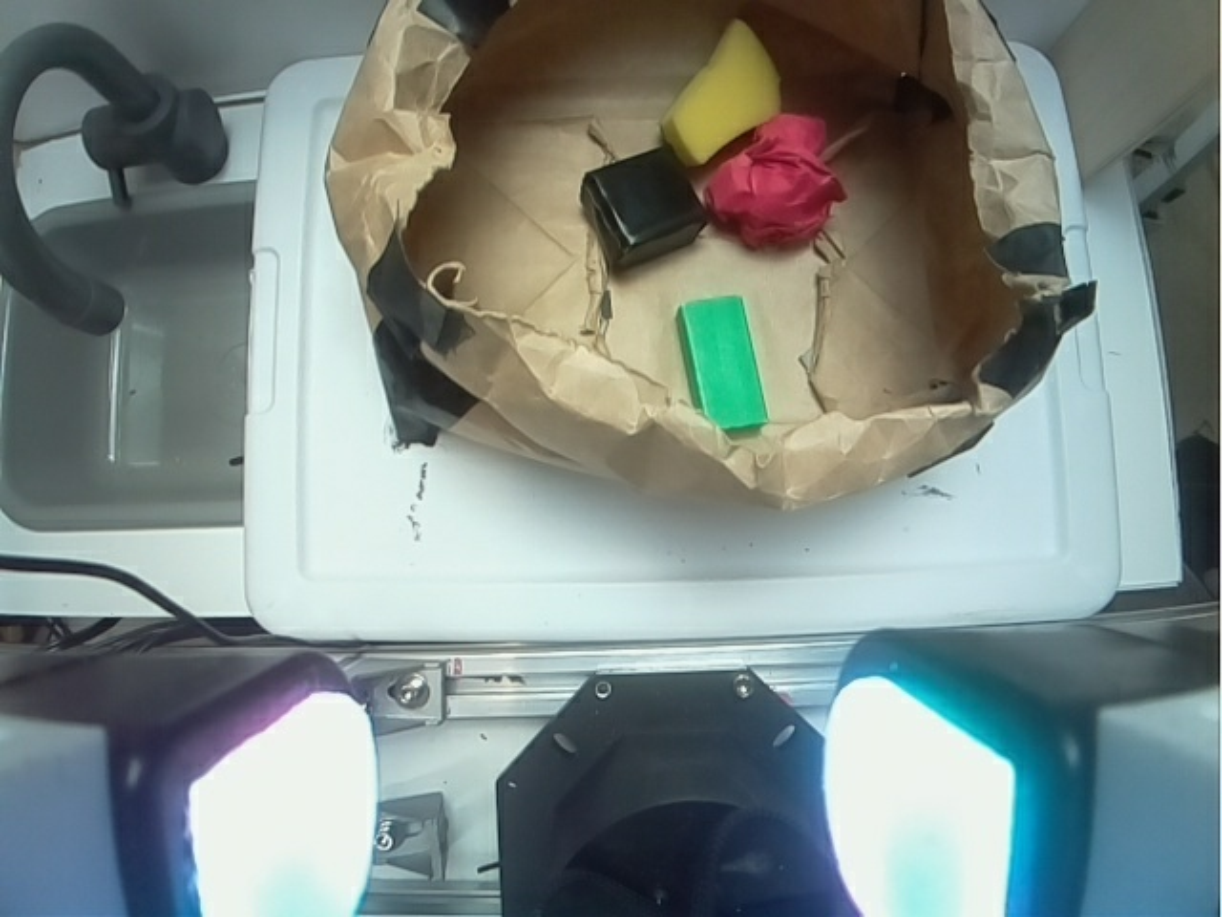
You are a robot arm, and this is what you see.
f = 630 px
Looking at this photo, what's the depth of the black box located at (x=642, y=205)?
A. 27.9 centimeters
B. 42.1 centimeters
A
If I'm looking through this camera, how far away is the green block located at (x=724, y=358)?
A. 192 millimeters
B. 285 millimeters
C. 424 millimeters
B
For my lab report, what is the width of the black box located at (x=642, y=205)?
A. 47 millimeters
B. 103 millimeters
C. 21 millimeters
A
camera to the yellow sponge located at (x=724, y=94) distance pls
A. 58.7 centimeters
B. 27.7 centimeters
B
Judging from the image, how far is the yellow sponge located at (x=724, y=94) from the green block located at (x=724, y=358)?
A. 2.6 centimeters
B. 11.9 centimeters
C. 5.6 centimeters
B
